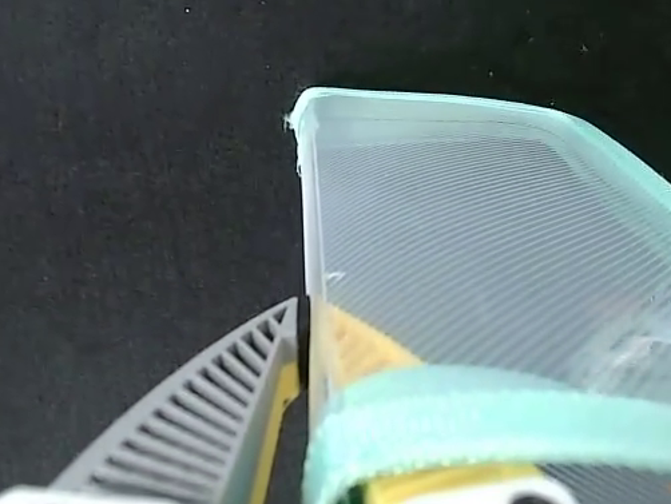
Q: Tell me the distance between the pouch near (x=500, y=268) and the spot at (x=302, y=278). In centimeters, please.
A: 9.7 centimeters
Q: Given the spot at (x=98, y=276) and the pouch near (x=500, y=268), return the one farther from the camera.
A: The spot at (x=98, y=276)
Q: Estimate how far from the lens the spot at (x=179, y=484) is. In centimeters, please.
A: 8.5 centimeters
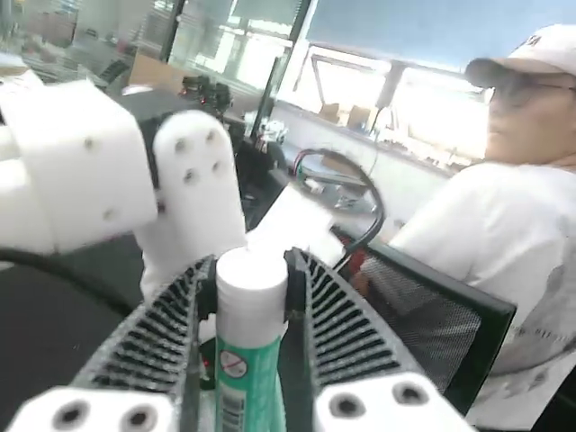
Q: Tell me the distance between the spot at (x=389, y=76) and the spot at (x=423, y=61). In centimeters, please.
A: 24.8 centimeters
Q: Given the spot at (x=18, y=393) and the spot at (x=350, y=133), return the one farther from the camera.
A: The spot at (x=350, y=133)
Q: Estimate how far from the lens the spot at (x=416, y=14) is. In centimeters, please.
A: 276.9 centimeters
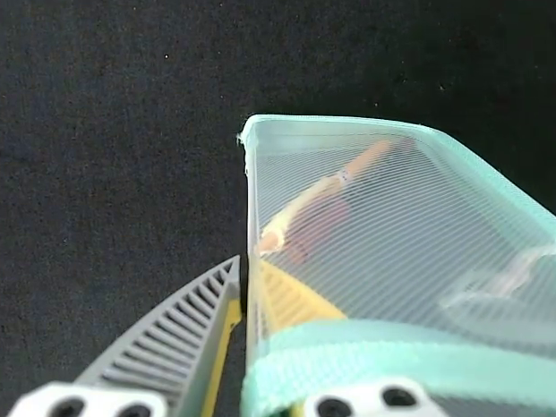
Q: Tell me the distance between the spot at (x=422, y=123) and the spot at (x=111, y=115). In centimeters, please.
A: 19.1 centimeters
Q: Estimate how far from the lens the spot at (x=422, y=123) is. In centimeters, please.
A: 25.4 centimeters
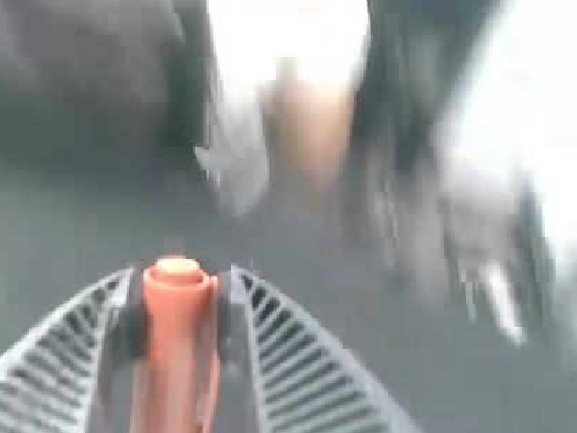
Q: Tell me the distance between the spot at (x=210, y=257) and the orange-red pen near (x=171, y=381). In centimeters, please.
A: 32.5 centimeters
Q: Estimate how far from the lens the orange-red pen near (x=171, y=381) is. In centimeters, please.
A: 13.7 centimeters
